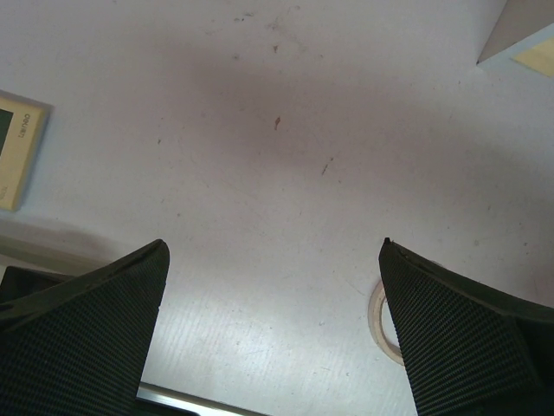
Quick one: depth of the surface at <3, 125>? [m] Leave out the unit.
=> 0.238
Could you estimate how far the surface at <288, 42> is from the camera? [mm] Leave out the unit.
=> 288
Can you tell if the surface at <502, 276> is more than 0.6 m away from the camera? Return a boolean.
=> False
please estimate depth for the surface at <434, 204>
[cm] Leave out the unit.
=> 31.2
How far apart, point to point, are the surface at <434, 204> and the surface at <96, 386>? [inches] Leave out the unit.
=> 11.8
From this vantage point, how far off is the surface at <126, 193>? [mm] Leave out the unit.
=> 266
